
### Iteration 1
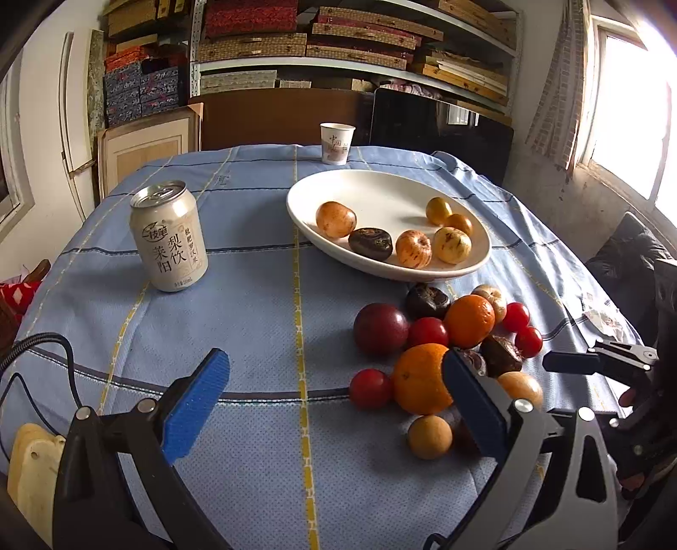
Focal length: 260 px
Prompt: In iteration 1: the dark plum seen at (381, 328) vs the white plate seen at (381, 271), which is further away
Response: The white plate.


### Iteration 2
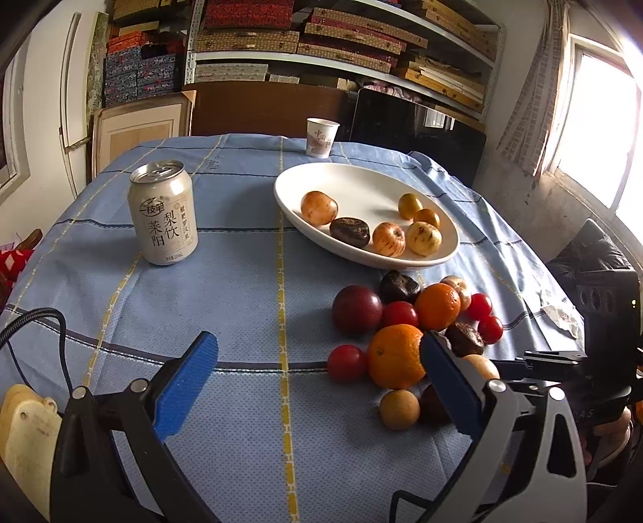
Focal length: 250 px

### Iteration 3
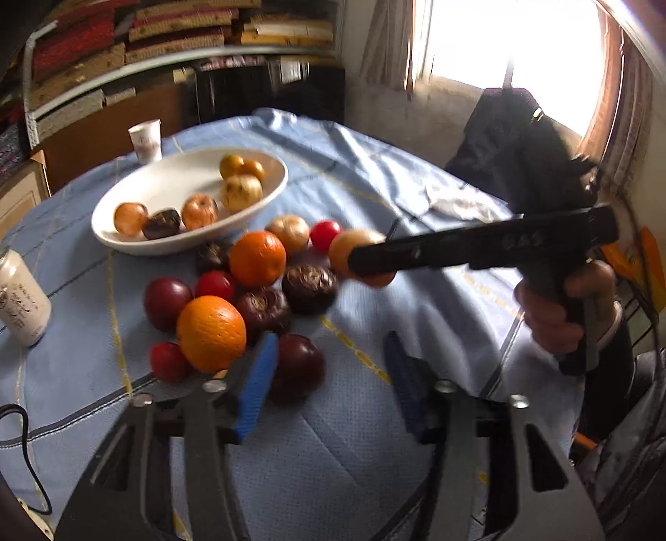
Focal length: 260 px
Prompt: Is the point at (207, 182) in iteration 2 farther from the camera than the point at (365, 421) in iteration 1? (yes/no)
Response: Yes.

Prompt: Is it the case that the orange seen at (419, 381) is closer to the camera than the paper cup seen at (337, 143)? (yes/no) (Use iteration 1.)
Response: Yes.

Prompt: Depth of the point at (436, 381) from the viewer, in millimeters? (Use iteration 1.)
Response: 134 millimeters.

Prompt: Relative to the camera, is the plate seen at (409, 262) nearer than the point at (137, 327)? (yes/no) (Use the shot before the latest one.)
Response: No.

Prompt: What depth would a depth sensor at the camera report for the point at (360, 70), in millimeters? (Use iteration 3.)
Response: 1263 millimeters.

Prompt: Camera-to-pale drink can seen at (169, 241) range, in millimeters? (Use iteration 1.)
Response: 177 millimeters.

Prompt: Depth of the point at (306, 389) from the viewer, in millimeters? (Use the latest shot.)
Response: 128 millimeters.

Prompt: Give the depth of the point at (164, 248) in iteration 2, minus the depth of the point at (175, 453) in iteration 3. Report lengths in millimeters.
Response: 94 millimeters.

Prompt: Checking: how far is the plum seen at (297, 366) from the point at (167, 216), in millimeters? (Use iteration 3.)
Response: 194 millimeters.

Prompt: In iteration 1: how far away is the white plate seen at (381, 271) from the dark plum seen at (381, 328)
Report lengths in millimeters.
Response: 60 millimeters.

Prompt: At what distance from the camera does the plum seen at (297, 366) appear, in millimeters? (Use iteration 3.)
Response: 128 millimeters.

